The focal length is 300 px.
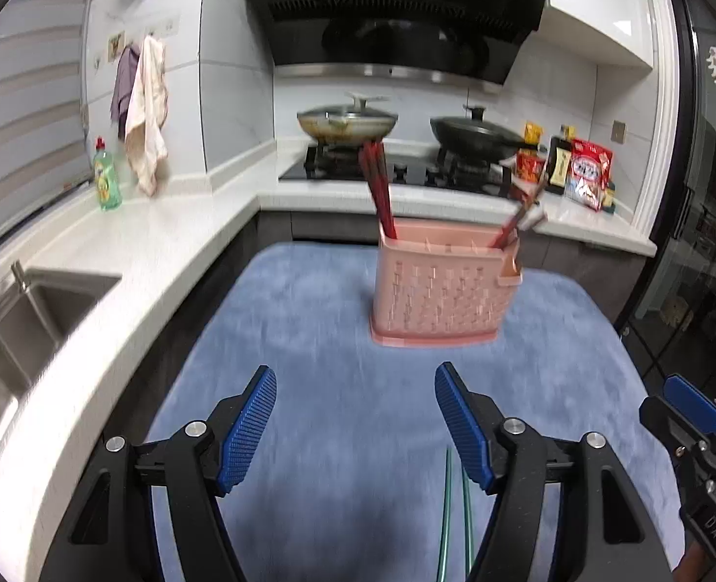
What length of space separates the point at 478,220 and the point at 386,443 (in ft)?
1.94

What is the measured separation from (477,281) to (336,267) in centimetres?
26.3

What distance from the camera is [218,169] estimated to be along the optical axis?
690 millimetres

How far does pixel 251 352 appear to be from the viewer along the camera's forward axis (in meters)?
0.35

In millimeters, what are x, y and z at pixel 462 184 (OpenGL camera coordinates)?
(302, 307, -795)

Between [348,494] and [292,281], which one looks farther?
[292,281]

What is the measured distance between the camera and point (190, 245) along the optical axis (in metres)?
0.46

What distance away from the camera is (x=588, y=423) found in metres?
0.27

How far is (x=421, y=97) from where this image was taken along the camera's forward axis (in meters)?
0.99

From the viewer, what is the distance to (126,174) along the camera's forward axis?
632mm

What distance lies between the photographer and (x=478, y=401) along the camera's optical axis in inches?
3.47

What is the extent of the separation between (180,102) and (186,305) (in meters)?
0.52

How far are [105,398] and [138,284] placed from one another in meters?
0.19

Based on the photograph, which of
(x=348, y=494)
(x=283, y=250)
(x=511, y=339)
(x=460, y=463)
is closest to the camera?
(x=348, y=494)

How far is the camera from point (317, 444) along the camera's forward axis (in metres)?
0.27

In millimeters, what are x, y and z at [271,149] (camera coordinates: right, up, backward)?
(-343, 563, -1066)

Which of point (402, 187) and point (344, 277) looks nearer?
point (344, 277)

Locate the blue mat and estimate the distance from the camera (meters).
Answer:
(304, 343), 0.376 meters
